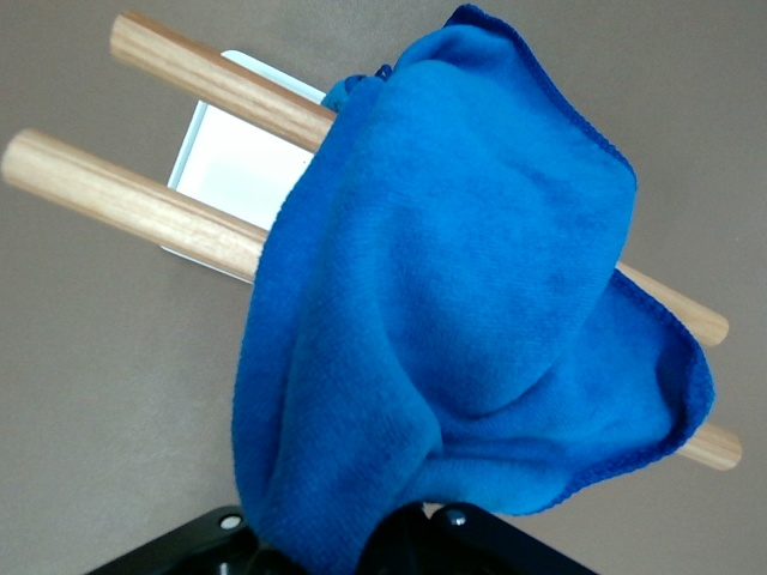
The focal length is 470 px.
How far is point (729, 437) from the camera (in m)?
0.164
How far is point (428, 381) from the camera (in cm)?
13.0
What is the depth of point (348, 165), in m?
0.129
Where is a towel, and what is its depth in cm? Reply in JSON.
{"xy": [456, 301], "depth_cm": 13.0}
